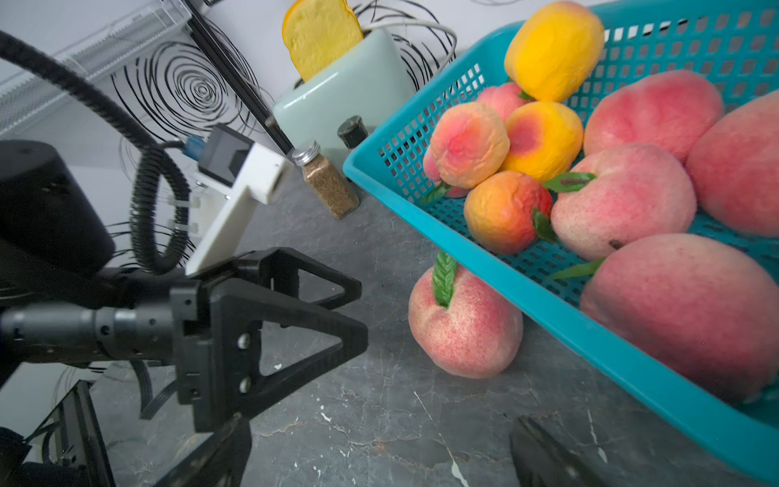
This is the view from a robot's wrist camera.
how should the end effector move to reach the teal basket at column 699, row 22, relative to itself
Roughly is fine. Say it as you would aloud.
Two hundred thirty-one millimetres right / one hundred thirty-three millimetres up / one hundred eighty-four millimetres forward.
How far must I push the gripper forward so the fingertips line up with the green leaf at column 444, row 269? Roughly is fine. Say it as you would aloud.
One hundred three millimetres.
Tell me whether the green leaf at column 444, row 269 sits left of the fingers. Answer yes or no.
No.
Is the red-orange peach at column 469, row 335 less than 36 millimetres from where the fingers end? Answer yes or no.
No.
